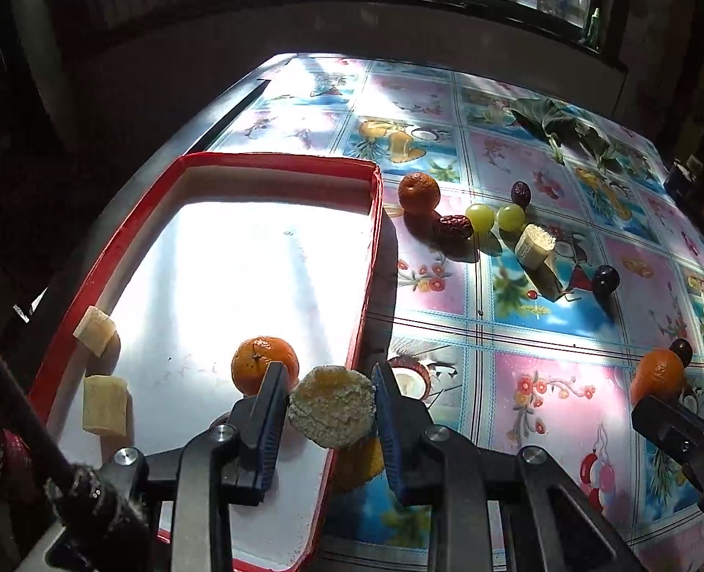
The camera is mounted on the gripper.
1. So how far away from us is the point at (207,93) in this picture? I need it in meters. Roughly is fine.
1.22
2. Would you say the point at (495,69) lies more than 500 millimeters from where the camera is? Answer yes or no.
yes
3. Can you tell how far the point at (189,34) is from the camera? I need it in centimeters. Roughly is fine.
98
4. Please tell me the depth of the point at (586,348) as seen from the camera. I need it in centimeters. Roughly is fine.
20
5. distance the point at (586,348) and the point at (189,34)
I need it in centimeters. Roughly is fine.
164
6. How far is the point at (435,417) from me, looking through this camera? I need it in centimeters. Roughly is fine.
18
